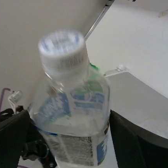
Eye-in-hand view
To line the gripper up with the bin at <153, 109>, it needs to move 11.3 cm right.
